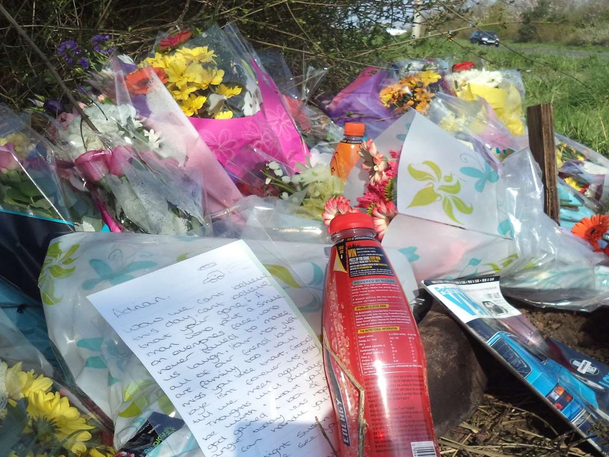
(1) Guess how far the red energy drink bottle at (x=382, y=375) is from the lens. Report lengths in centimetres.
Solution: The camera sees the red energy drink bottle at (x=382, y=375) at a depth of 56.4 centimetres.
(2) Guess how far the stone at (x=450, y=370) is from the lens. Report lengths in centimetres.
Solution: The camera sees the stone at (x=450, y=370) at a depth of 69.3 centimetres.
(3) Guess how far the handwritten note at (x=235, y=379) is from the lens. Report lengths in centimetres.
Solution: The camera sees the handwritten note at (x=235, y=379) at a depth of 58.8 centimetres.
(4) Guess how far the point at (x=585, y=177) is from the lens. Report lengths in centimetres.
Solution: The camera sees the point at (x=585, y=177) at a depth of 111.6 centimetres.
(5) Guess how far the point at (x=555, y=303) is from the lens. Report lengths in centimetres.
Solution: The camera sees the point at (x=555, y=303) at a depth of 83.3 centimetres.
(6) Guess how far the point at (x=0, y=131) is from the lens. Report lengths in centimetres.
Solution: The camera sees the point at (x=0, y=131) at a depth of 76.5 centimetres.
